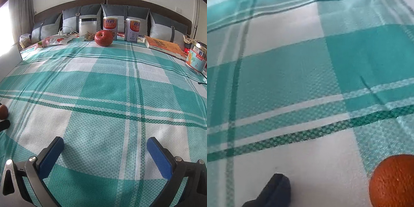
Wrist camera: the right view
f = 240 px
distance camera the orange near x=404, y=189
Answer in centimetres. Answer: 8.4 centimetres
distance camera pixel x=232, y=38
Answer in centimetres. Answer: 23.4 centimetres
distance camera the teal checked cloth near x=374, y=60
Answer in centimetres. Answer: 16.9 centimetres
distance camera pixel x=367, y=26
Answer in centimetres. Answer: 20.1 centimetres
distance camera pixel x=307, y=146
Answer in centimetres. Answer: 13.3 centimetres
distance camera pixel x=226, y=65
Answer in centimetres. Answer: 20.2 centimetres
